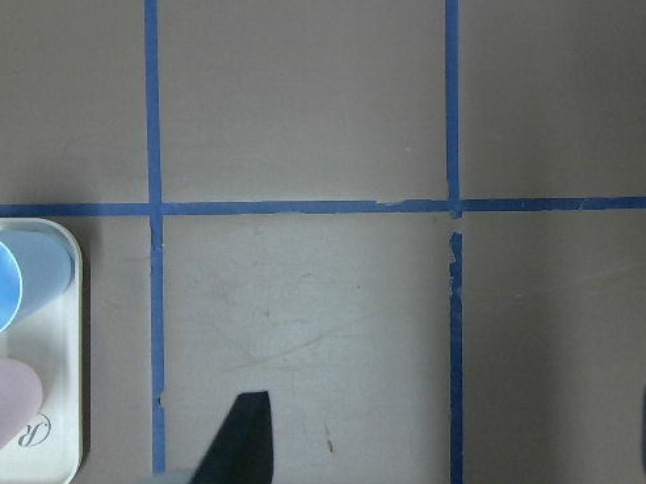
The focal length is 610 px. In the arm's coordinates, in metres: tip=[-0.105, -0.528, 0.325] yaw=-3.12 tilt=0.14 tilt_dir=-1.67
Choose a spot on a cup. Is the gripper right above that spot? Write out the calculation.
Cup: at (28, 265)
Where the gripper would land: (419, 266)
Offset right in the picture ≈ -0.269 m
Offset up in the picture ≈ 0.015 m
Picture right, in the arm's axes = (cos(yaw), sin(yaw)) = (cos(-3.12), sin(-3.12)) = (-1.000, -0.022)
Picture up, in the arm's axes = (-sin(yaw), cos(yaw)) = (0.022, -1.000)
Move = offset right · picture right + offset up · picture up = -0.269 · (-1.000, -0.022) + 0.015 · (0.022, -1.000) = (0.269, -0.009) m
Goal = tip + move = (-0.105, -0.528) + (0.269, -0.009) = (0.164, -0.537) m
Distance to move = √(0.269² + (-0.009)²) = 0.269 m
Lined up (within 0.02 m)? 0.269 ≥ 0.02, so no
